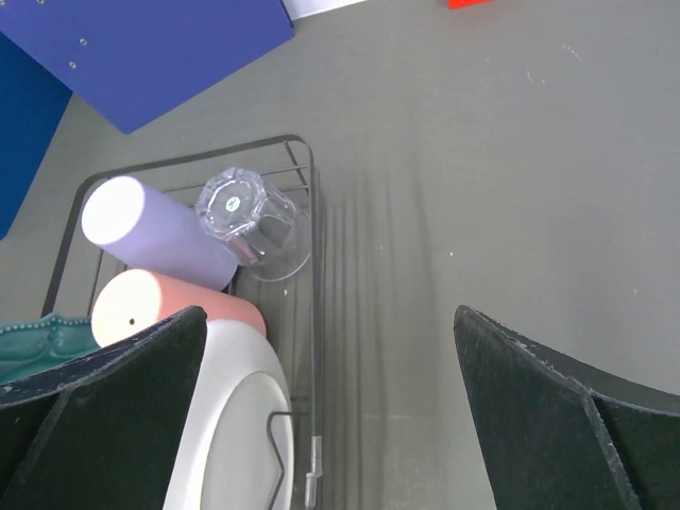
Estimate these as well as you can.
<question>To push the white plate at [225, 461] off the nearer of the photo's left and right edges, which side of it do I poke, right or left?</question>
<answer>Right.</answer>
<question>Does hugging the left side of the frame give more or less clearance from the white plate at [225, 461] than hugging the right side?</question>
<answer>Less.</answer>
